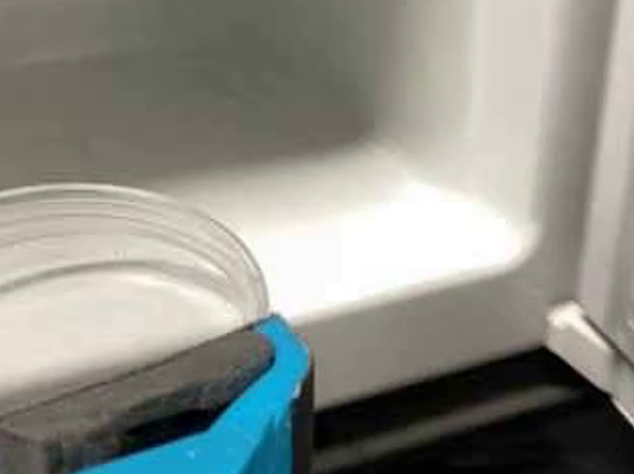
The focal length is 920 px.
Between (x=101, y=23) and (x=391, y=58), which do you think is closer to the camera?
(x=391, y=58)

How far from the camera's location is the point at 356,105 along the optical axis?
1.135ft

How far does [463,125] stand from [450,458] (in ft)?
0.327

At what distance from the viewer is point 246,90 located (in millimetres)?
389

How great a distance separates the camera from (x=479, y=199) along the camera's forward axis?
10.97 inches

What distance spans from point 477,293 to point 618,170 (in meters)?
0.052

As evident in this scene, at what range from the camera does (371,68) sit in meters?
0.330

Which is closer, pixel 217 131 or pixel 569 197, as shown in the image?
pixel 569 197

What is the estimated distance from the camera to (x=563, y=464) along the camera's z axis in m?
0.274

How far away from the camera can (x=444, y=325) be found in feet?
0.855

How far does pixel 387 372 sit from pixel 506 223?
0.183 feet

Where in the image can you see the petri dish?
(46, 278)

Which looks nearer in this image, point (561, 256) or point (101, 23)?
point (561, 256)

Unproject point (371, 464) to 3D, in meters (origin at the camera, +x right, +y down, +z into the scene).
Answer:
(0.015, 0.064, 0.256)

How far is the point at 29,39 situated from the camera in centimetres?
41.5

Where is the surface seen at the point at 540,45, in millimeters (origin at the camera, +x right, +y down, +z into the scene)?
(58, -50, 241)

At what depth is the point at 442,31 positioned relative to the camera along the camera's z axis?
28.3 centimetres

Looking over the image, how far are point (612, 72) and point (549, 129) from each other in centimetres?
2.2
